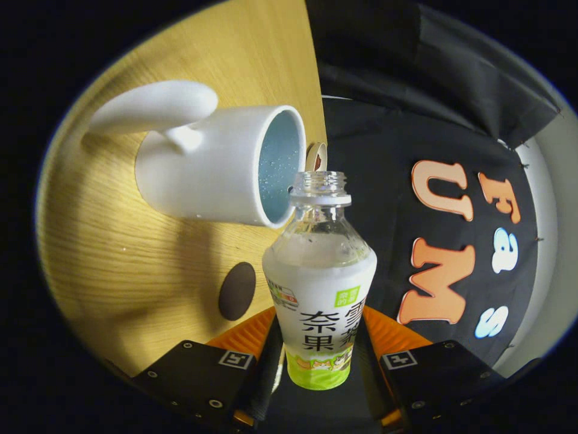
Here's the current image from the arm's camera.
Farther one, point [330, 114] or point [441, 292]?
My answer is point [330, 114].

Depth to point [358, 221], please.
657 mm from the camera.

Compared with point [336, 268], is point [405, 310] closer to the camera? Reply YES or NO.
NO.

which of point [309, 180] and point [385, 231] does the camera see from farther away
Looks like point [385, 231].

What's the as-the-crow-flies distance from point [405, 310] to point [330, 114]?
Around 1052 mm, point to point.

